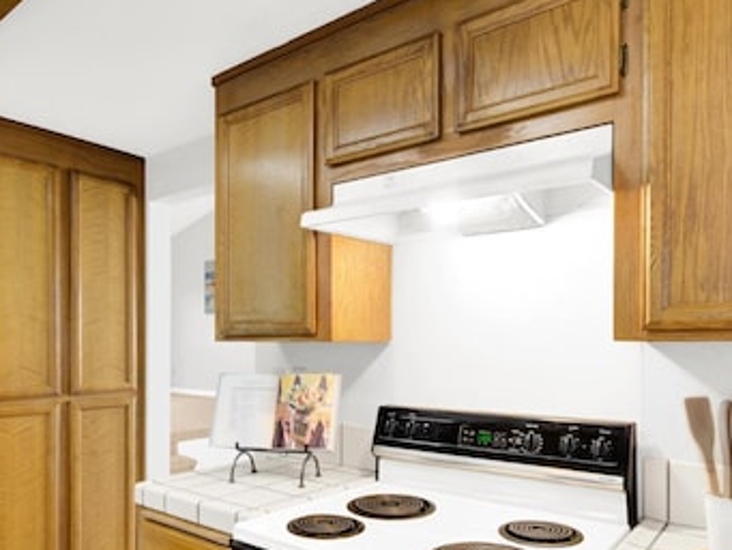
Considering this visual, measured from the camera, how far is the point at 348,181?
1734mm

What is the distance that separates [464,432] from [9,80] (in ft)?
6.46

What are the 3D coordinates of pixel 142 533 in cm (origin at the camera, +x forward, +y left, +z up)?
(172, 69, -80)

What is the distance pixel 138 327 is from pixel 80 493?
2.69 feet

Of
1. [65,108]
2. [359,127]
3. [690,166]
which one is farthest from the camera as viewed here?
[65,108]

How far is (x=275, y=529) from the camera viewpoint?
137 cm

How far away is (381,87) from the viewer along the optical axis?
1.70m

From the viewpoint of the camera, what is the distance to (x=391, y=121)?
65.4 inches

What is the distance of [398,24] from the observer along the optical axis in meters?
1.69

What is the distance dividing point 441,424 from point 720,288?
2.79 feet

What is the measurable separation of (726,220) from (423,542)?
91 cm

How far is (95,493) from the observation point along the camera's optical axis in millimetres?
2654

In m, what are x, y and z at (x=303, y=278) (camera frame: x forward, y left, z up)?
(1.80, 0.19, -0.02)

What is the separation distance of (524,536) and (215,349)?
4486mm

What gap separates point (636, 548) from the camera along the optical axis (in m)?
1.22

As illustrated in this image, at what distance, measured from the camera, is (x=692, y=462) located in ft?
4.54

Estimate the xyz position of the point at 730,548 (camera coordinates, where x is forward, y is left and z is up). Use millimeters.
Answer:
(1057, -680, -512)

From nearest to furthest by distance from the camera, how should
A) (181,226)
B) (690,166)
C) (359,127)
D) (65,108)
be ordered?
(690,166)
(359,127)
(65,108)
(181,226)

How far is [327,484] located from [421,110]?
1118mm

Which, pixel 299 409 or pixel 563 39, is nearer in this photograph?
pixel 563 39

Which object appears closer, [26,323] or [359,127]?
[359,127]

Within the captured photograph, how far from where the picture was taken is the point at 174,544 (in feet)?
5.25

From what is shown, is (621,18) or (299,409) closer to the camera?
(621,18)
